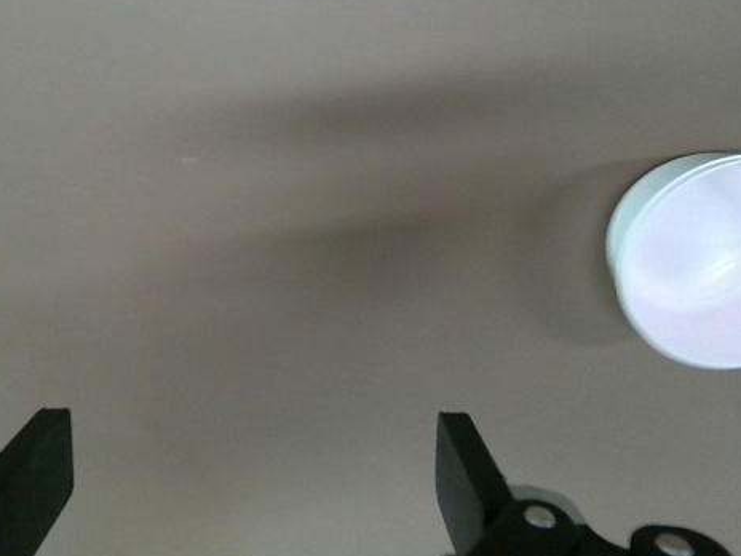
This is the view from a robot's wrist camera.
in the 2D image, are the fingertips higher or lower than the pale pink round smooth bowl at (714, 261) lower
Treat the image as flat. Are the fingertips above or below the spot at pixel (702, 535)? above
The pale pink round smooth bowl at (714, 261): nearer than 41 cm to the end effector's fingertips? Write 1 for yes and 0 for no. 1
